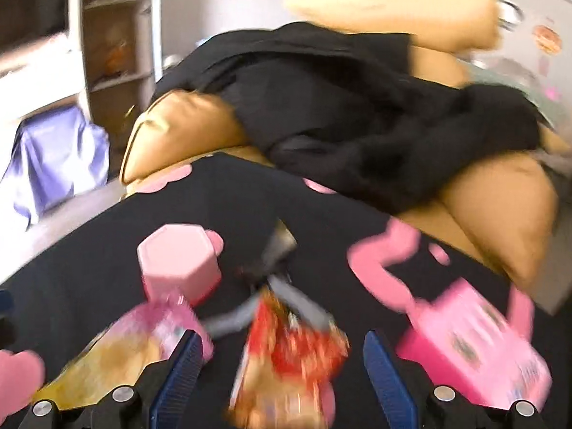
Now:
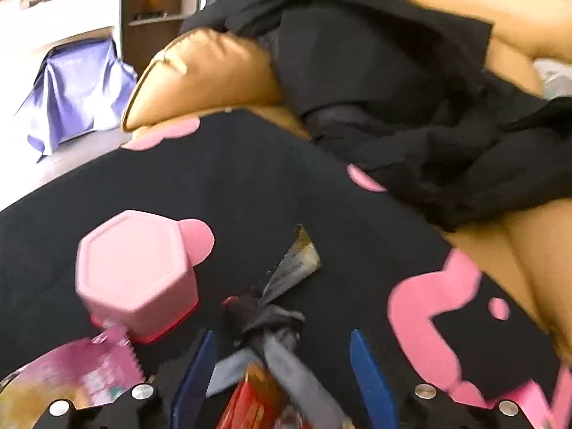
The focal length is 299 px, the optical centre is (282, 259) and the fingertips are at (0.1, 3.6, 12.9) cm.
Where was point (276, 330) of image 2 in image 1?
[276, 273]
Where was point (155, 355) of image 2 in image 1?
[199, 313]
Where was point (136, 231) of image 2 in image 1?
[176, 234]
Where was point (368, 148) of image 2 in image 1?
[317, 164]
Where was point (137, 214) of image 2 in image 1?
[173, 226]
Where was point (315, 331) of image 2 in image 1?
[301, 282]
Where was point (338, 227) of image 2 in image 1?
[304, 220]
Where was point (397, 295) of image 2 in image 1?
[352, 252]
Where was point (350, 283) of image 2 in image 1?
[318, 252]
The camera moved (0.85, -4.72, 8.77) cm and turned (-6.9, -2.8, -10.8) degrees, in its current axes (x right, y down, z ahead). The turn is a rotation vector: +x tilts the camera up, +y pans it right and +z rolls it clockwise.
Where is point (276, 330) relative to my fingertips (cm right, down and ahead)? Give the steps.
In image 1: (276, 273)
Lens distortion: small
With the camera's turn undone = (276, 273) rotated by (6.9, 2.8, 10.8) degrees = (291, 237)
Parallax in y = 237 - 330 = -93 px
Pixels from centre = 237 - 259 = -22 px
Depth = (focal length · move down - pixels from centre · move ahead) / parallax = (299 · (-4.72) - (-22) · 8.77) / (-93) = (-1411.28 - (-192.94)) / (-93) = -1218.34 / (-93) = 13.1 cm
Right of the camera = (x - centre x) · depth / focal length = (276 - 282) · 13.1 / 299 = -0.3 cm
Down from the camera = (y - centre y) · depth / focal length = (330 - 259) · 13.1 / 299 = 3.1 cm
Offset = (right, down, depth) - fingertips = (-0.3, 3.1, 13.1) - (0.1, 3.6, 12.9) = (-0.4, -0.5, 0.2) cm
Between the fingers? yes
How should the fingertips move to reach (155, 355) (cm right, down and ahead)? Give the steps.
In image 1: (199, 313)
Lens distortion: too large to triangulate
Depth ≈ 14.0 cm
Right of the camera ≈ -6.6 cm
Down from the camera ≈ 5.0 cm
Offset = (right, down, depth) - fingertips = (-6.6, 5.0, 14.0) - (0.1, 3.6, 12.9) = (-6.7, 1.4, 1.1) cm
Between the fingers? no
